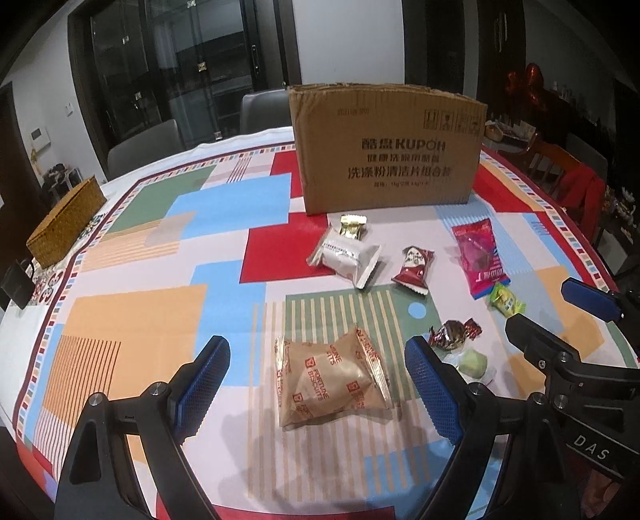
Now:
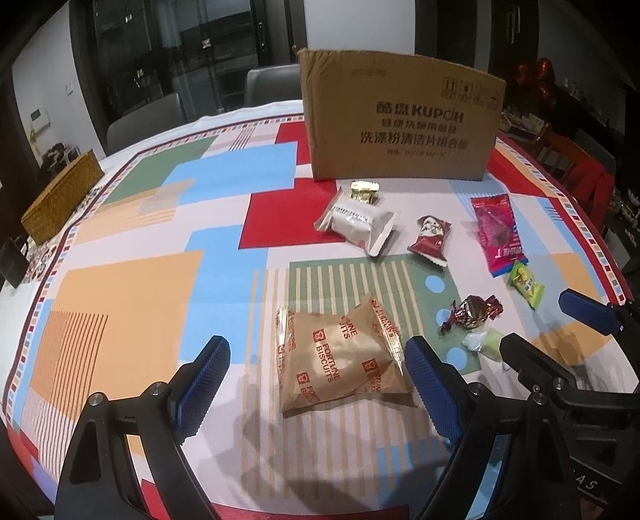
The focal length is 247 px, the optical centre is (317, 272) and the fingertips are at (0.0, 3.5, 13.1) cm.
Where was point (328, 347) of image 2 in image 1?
[317, 371]
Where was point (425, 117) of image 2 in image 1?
[409, 150]
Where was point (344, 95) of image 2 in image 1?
[330, 135]
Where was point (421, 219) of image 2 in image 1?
[405, 250]
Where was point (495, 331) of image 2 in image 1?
[473, 351]
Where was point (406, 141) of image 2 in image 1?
[391, 173]
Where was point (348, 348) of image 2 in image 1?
[335, 372]
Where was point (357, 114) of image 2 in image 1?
[344, 152]
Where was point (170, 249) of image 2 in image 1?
[176, 281]
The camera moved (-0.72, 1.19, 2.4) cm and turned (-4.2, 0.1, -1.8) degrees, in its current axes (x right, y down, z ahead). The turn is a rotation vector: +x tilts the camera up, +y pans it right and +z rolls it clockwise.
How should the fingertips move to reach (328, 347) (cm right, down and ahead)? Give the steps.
In image 1: (317, 371)
Lens distortion: small
With the camera's turn undone = (317, 371) rotated by (4.2, -0.1, 1.8) degrees = (314, 350)
Disparity in x = 314 − 328 = -14 px
Pixels from centre = 314 − 317 = -3 px
Depth = (focal length × move right − pixels from centre × move ahead) ÷ disparity = (247 × (-0.72) − (-3) × 2.4) ÷ (-14) = (-177.84 − (-7.2)) ÷ (-14) = -170.64 ÷ (-14) = 12.2 cm
Right of the camera = (x − centre x) × depth ÷ focal length = (328 − 317) × 12.2 ÷ 247 = 0.5 cm
Down from the camera = (y − centre y) × depth ÷ focal length = (347 − 272) × 12.2 ÷ 247 = 3.7 cm
From the fingertips = (right, down, depth) − fingertips = (0.5, 3.7, 12.2) − (0.0, 3.5, 13.1) = (0.5, 0.2, -0.9) cm
Between the fingers? yes
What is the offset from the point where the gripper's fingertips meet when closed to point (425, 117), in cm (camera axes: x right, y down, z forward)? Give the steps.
In image 1: (409, 150)
Lens distortion: too large to triangulate
Depth by eye ≈ 20.3 cm
Right of the camera ≈ 11.4 cm
Down from the camera ≈ -16.2 cm
From the fingertips = (right, down, depth) − fingertips = (11.4, -16.2, 20.3) − (0.0, 3.5, 13.1) = (11.4, -19.7, 7.2) cm
Between the fingers? no
